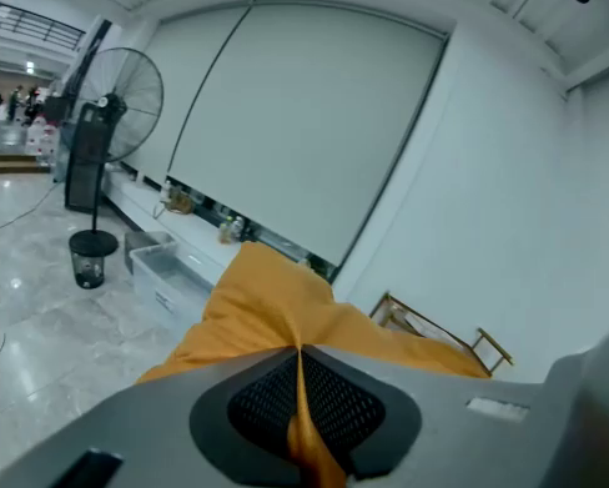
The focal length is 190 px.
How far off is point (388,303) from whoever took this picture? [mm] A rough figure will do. 900
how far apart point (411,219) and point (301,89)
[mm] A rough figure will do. 1131
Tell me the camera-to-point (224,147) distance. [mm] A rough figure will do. 1310
